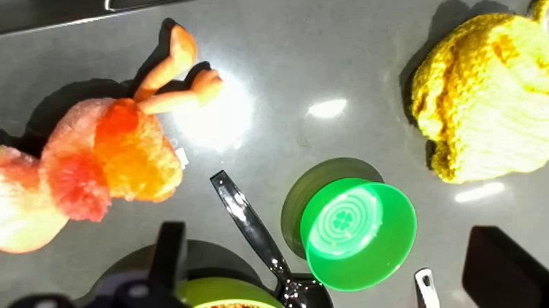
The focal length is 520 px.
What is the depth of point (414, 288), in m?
0.626
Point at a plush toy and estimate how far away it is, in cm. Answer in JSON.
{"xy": [110, 161], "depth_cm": 39.2}
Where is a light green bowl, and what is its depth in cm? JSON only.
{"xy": [205, 292], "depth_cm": 47.3}
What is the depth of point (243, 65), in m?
0.464
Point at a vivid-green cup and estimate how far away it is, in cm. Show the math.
Pixel: (357, 226)
Edges: (304, 246), (416, 218)
Size in the image = √((416 − 304)² + (246 − 218)²) = 115 px
Actual size ≈ 11.9 cm
Depth = focal length × actual size ÷ size in the image = 520 × 11.9 ÷ 115 = 53.8 cm
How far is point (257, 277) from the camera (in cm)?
55.6
